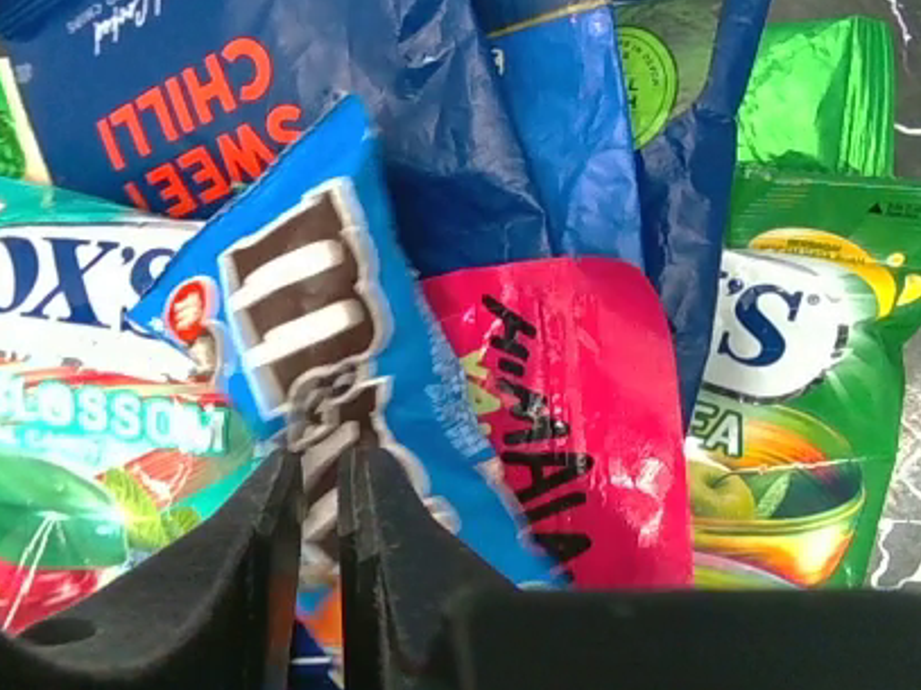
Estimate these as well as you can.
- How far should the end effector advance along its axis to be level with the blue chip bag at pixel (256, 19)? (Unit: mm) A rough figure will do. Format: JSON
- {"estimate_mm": 91}
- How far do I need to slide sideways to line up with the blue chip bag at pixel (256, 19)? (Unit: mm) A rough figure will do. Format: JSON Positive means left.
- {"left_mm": 14}
